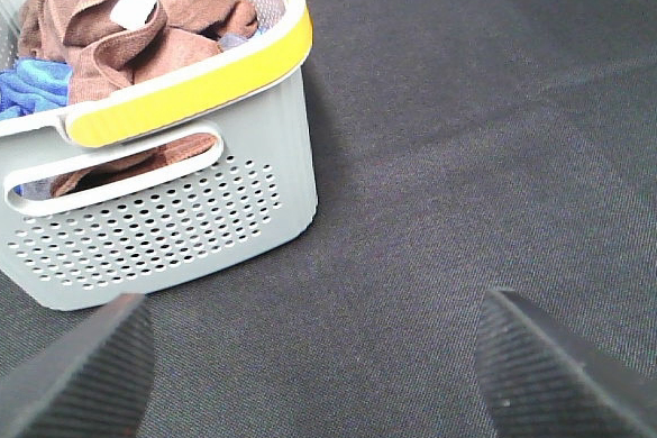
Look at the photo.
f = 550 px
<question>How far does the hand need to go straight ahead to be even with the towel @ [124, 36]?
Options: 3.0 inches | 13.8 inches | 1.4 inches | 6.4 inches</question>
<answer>13.8 inches</answer>
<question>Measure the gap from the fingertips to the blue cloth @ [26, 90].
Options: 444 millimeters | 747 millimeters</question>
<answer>444 millimeters</answer>
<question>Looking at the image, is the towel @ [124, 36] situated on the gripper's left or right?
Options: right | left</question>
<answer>left</answer>
